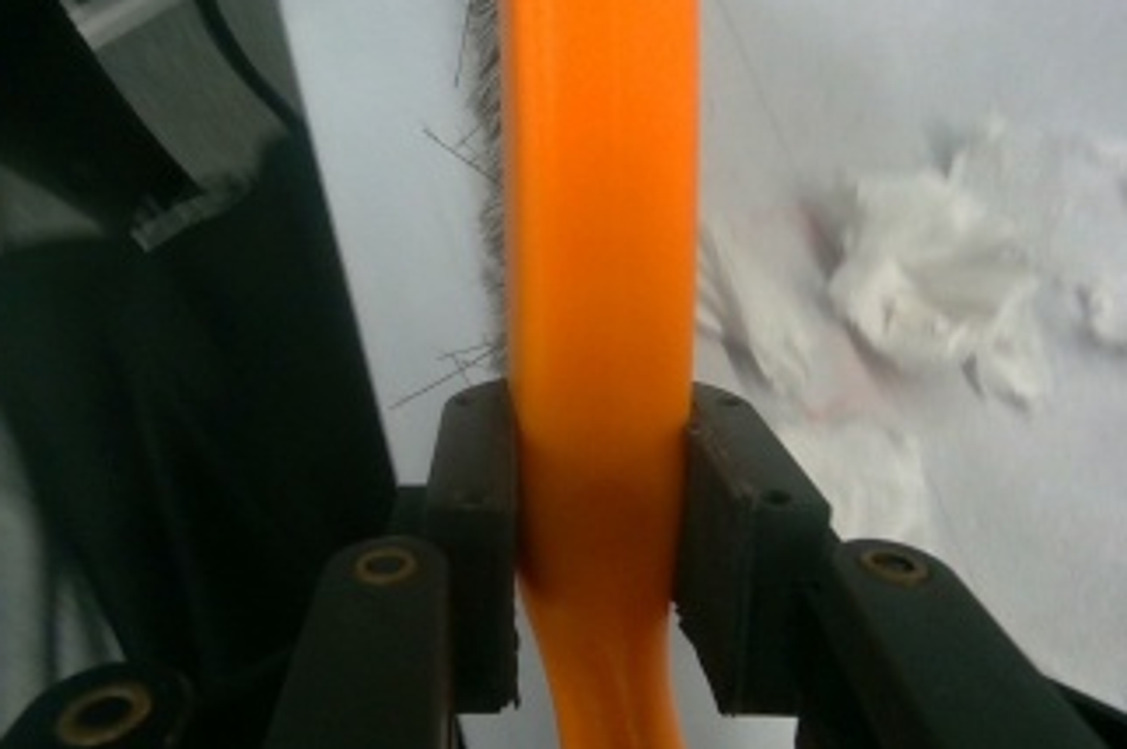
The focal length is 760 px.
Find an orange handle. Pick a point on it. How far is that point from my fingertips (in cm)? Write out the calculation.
Where the fingertips would meet: pixel (583, 446), depth: about 11.2 cm
Orange handle: pixel (600, 36), depth: about 8.4 cm
Forward = object depth - fingertip depth = 8.4 - 11.2 = -2.8 cm
Right of the fingertips: about 0.0 cm
Down from the fingertips: about -4.7 cm
Distance = sqrt(forward^2 + right^2 + down^2) = sqrt((-2.8)^2 + 0.0^2 + (-4.7)^2) = 5.5 cm
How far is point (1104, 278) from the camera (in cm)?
14.4
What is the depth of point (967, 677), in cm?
5.6
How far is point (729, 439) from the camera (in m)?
0.088
